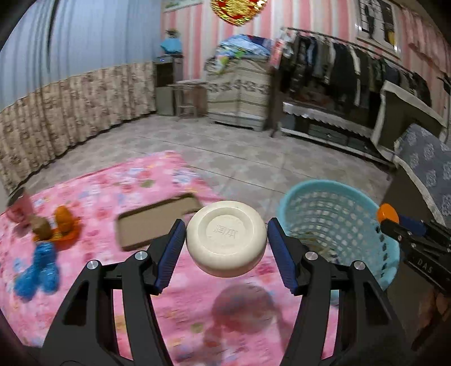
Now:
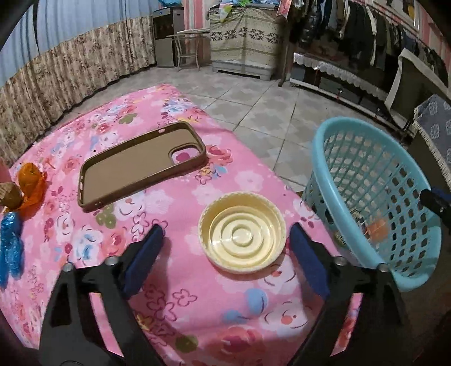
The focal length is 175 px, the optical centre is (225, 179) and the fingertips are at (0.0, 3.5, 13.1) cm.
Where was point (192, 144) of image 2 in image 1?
[197, 210]
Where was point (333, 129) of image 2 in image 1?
[299, 192]
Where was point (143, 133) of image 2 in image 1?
[163, 199]
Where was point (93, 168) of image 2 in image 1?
[125, 219]
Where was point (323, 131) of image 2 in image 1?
[289, 196]
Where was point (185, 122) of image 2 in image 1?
[191, 193]
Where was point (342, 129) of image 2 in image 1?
[308, 190]
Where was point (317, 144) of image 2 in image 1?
[281, 210]
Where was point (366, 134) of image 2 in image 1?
[331, 190]
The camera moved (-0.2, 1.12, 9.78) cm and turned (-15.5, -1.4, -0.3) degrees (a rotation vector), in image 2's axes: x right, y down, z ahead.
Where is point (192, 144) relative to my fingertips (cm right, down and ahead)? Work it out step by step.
In image 1: (197, 210)
Lens distortion: too large to triangulate
Depth by eye ≈ 18.5 cm
Right of the camera = (x - centre x) × depth / focal length = (192 - 225) × 18.5 / 175 = -3.5 cm
Down from the camera = (y - centre y) × depth / focal length = (144 - 179) × 18.5 / 175 = -3.7 cm
From the fingertips = (right, down, depth) - fingertips = (-3.5, -3.7, 18.5) - (0.0, 3.5, 13.1) = (-3.5, -7.2, 5.4) cm
Would the fingertips close on that exact spot? no
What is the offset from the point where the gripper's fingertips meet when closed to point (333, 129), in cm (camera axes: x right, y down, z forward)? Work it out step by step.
In image 1: (299, 192)
Lens distortion: too large to triangulate
Depth by eye ≈ 19.3 cm
Right of the camera ≈ 14.3 cm
Down from the camera ≈ -6.6 cm
From the fingertips = (right, down, depth) - fingertips = (14.3, -6.6, 19.3) - (0.0, 3.5, 13.1) = (14.3, -10.1, 6.2) cm
Would the fingertips close on that exact spot? no
